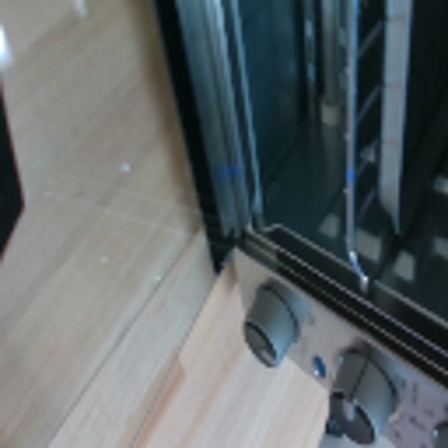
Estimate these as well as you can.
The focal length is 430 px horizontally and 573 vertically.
How wide must the gripper open to fit around the round knob? Use a full sentence.
The real width of the round knob is roughly 1.2 inches.
How far does the camera sit from the round knob? Use a full sentence.
The distance between the lens and the round knob is 11.0 inches.
